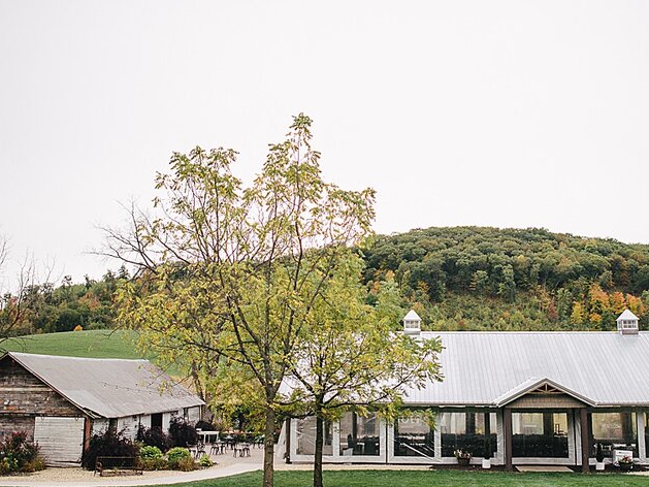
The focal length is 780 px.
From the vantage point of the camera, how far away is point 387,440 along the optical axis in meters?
29.6

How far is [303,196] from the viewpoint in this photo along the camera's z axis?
1918 centimetres

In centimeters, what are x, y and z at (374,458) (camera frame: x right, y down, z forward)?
(187, 802, 2954)

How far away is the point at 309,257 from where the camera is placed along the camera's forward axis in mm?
19816

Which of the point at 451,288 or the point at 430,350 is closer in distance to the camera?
the point at 430,350

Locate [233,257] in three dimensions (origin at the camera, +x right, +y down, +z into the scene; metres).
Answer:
(-2.21, 0.34, 19.31)

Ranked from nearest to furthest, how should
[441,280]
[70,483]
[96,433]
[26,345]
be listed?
[70,483]
[96,433]
[26,345]
[441,280]

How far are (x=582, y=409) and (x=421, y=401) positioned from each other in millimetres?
5791

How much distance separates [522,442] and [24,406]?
17.9 meters

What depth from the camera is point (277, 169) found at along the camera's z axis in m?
19.0

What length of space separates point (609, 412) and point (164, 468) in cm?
1635

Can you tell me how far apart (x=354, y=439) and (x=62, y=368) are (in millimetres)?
11436

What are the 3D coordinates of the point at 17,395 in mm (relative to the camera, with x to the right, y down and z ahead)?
(-10599, 5242, 27972)

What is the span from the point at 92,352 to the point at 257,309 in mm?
46031

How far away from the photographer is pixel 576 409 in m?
28.2

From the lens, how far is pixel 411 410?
2359 cm

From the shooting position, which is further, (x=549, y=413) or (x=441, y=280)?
(x=441, y=280)

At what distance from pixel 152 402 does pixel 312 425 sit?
8.13 m

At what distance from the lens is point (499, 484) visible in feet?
78.1

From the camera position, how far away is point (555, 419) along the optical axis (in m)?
29.5

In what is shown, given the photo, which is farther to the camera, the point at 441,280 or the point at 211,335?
the point at 441,280

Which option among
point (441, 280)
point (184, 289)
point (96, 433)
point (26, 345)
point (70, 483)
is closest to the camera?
point (184, 289)

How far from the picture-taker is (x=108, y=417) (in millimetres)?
28051
